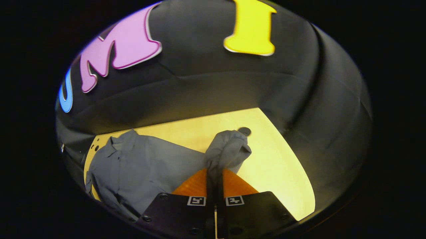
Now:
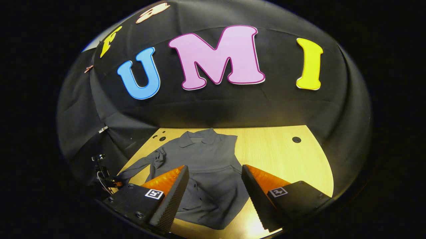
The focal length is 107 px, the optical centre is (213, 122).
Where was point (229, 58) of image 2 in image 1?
[113, 42]
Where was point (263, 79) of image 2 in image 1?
[159, 49]
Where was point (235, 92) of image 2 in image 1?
[130, 79]
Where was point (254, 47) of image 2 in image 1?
[145, 15]
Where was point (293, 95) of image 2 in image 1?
[224, 66]
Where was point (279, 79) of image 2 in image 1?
[189, 42]
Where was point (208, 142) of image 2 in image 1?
[128, 148]
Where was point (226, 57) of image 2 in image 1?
[111, 42]
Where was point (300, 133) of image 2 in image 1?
[250, 120]
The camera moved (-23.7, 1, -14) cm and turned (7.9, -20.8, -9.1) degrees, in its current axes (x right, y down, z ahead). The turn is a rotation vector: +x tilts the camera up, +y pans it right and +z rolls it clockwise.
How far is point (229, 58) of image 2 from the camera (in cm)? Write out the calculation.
Same point in image 1: (113, 42)
Lens distortion: too large to triangulate
Depth by eye ≈ 34.4 cm
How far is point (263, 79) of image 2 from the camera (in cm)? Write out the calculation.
Same point in image 1: (159, 49)
Lens distortion: too large to triangulate
Depth by eye ≈ 38.5 cm
